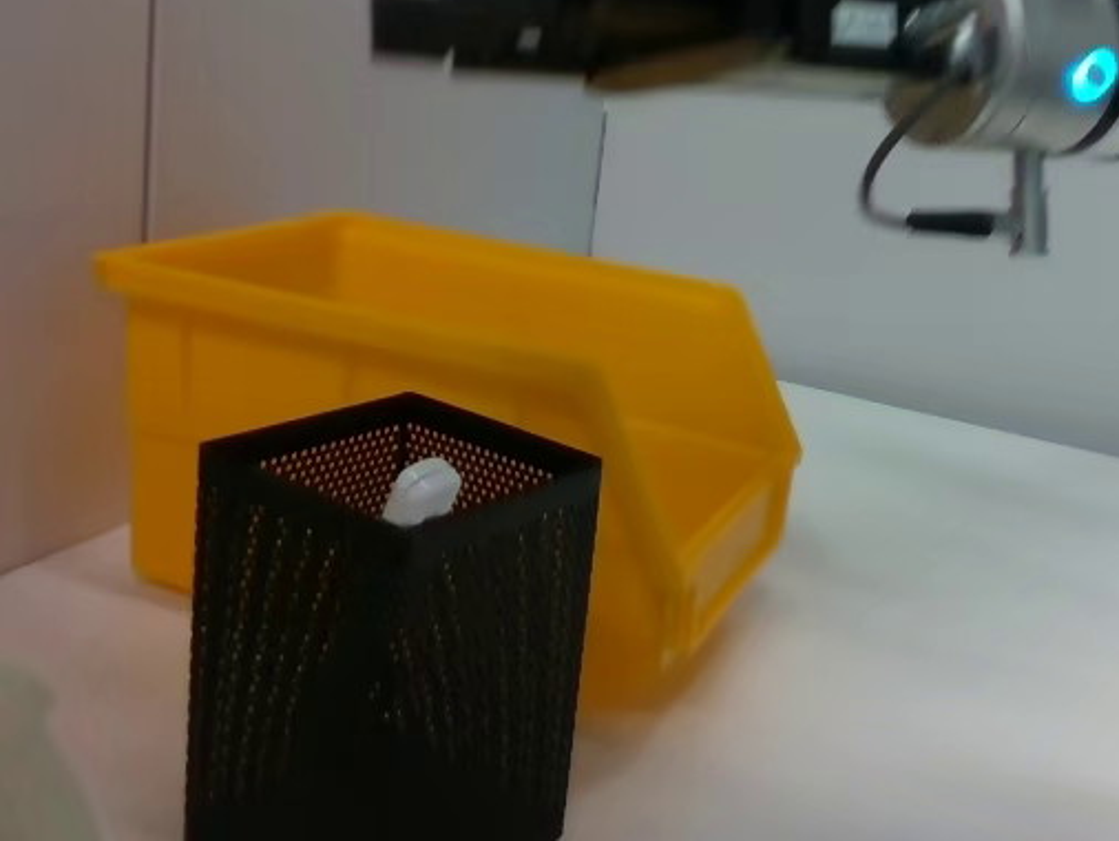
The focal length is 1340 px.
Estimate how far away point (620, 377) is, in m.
0.533
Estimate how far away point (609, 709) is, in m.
0.439
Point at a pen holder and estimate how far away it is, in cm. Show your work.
Location: (401, 667)
Endpoints: (193, 613), (585, 627)
Span in the image = √((585 − 193)² + (627 − 613)²) = 392 px
Real span ≈ 9.6 cm
Distance from the camera = focal length × real span ÷ span in the image = 1340 × 9.6 ÷ 392 = 32.8 cm
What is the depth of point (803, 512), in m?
0.633
